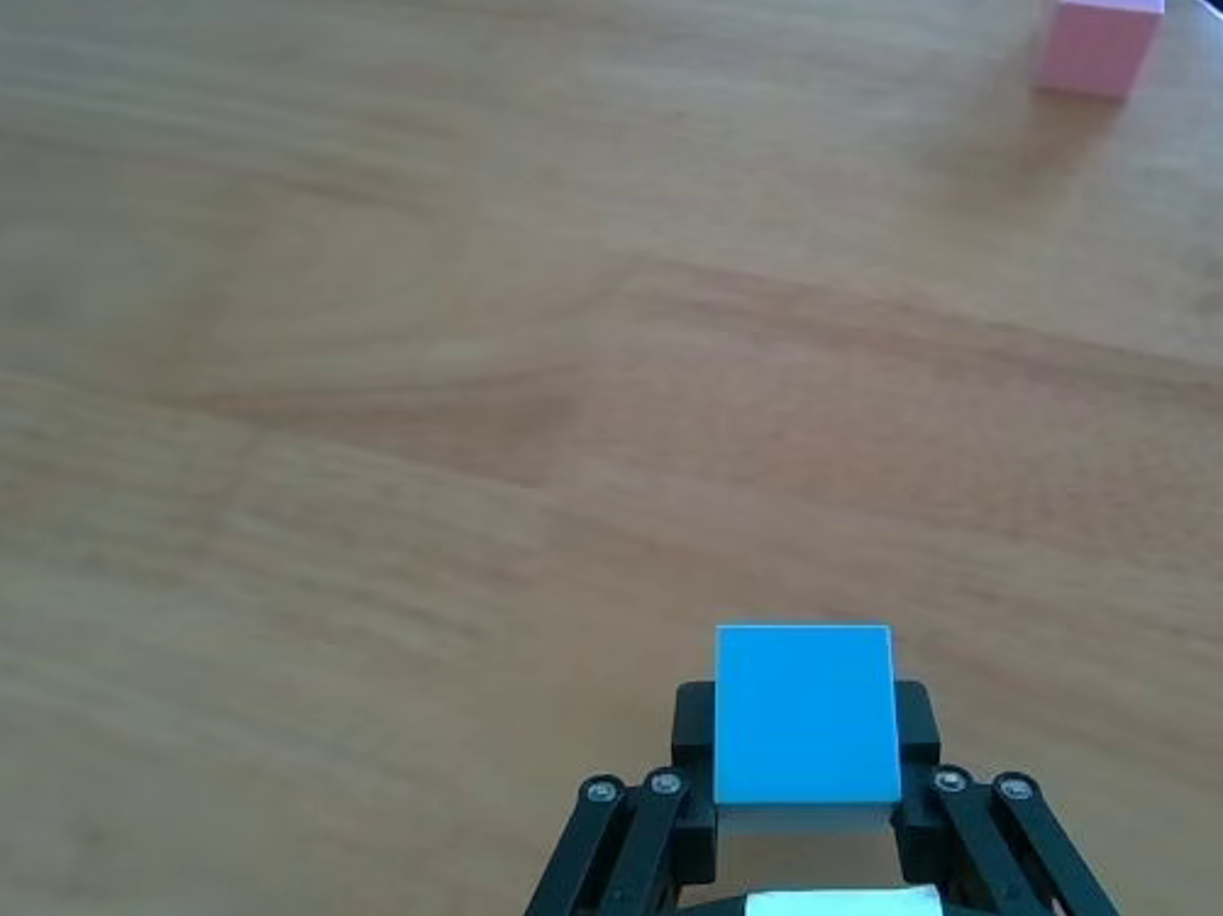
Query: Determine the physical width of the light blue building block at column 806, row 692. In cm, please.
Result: roughly 2.8 centimeters
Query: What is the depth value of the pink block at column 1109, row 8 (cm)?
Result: roughly 27.0 centimeters
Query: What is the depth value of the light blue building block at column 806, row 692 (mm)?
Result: roughly 154 millimeters
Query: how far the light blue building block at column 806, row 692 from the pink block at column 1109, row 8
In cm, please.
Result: roughly 22.2 centimeters
